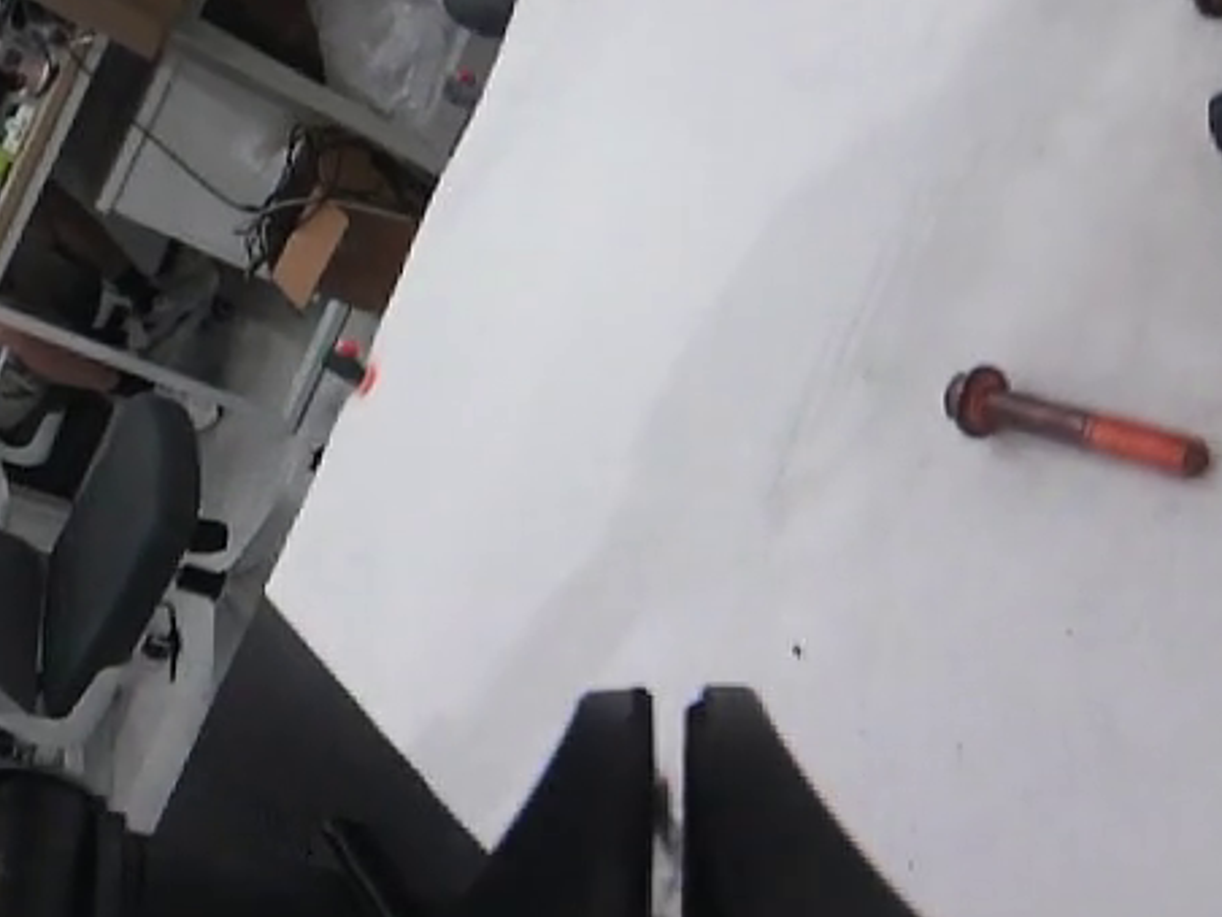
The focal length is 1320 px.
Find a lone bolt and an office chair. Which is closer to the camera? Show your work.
Lone bolt: pixel (1080, 426), depth ≈ 32.7 cm
Office chair: pixel (93, 563), depth ≈ 221.6 cm
Comparison: 32.7 < 221.6
Answer: lone bolt
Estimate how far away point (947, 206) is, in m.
0.408
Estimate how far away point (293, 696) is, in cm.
65.8
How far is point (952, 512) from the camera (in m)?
0.362
